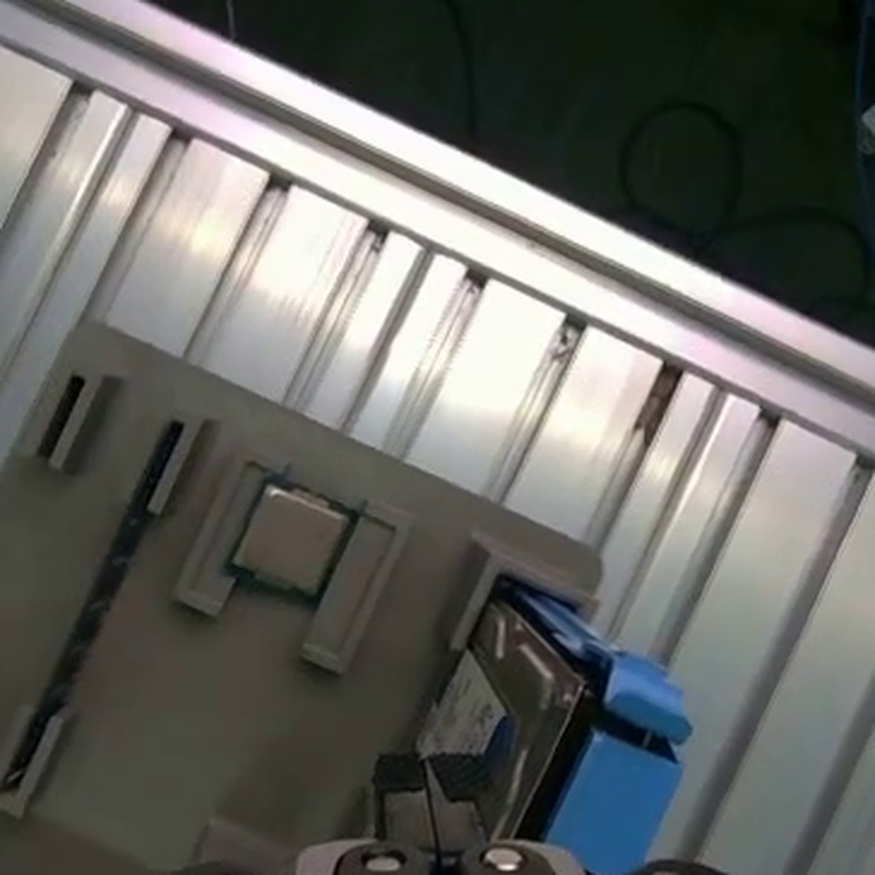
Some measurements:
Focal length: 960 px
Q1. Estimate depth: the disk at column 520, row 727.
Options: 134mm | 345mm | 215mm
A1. 215mm

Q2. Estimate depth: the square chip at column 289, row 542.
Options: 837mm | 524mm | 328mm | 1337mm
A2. 328mm

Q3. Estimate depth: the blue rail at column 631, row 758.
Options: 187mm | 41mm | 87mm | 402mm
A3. 187mm

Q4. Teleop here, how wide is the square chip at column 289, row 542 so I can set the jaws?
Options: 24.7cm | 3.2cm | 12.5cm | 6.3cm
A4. 3.2cm

